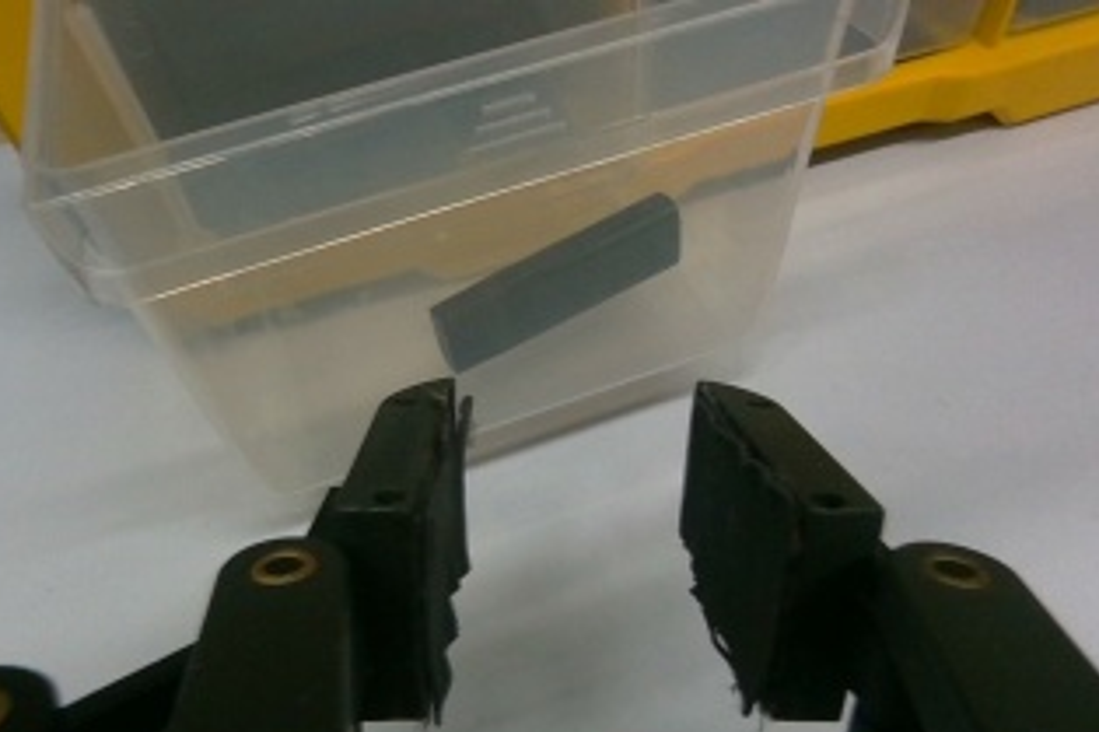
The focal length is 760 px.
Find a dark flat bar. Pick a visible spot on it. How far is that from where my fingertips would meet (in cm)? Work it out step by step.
Where the fingertips would meet: pixel (568, 471), depth ≈ 11.4 cm
Dark flat bar: pixel (558, 278), depth ≈ 13.9 cm
Forward = object depth - fingertip depth = 13.9 - 11.4 = 2.5 cm
Right of the fingertips ≈ 0.0 cm
Down from the fingertips ≈ -3.3 cm
Straight-line distance = sqrt(forward^2 + right^2 + down^2) = sqrt(2.5^2 + 0.0^2 + (-3.3)^2) = 4.1 cm
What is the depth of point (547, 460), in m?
0.180
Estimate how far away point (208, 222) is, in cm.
9.9
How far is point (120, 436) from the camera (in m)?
0.198
